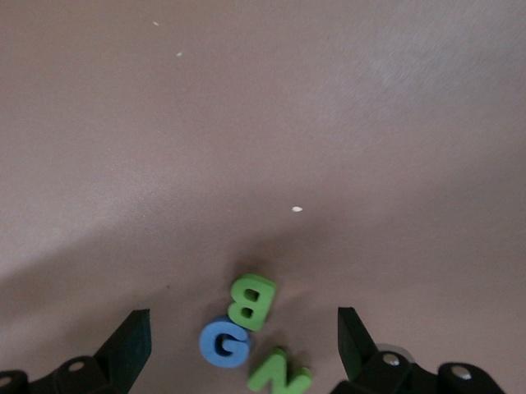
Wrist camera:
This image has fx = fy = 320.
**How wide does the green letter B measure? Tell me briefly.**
About 2.4 cm, judging by the image.

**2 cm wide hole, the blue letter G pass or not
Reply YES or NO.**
NO

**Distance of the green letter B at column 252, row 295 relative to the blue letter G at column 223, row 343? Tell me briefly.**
About 3.6 cm, straight-line.

